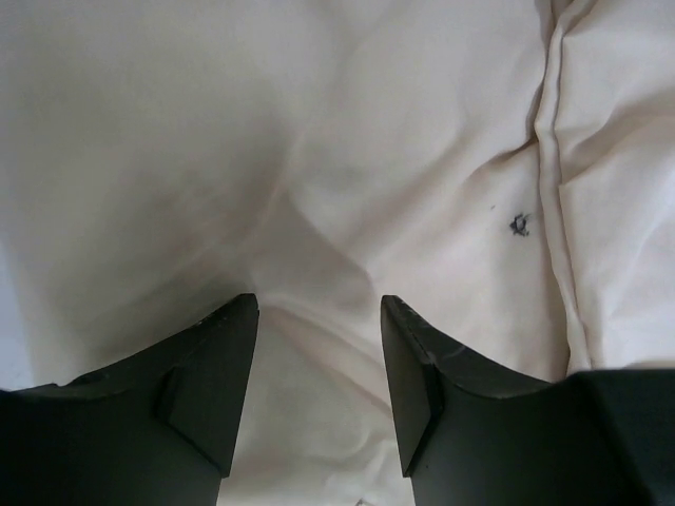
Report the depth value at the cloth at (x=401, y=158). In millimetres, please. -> approximately 147mm
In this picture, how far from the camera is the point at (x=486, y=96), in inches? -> approximately 5.6in
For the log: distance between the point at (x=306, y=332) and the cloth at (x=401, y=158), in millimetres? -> approximately 78mm
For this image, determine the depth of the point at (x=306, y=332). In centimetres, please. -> approximately 16.9cm
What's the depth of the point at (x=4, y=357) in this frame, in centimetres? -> approximately 14.8cm
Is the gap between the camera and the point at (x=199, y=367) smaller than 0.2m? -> yes
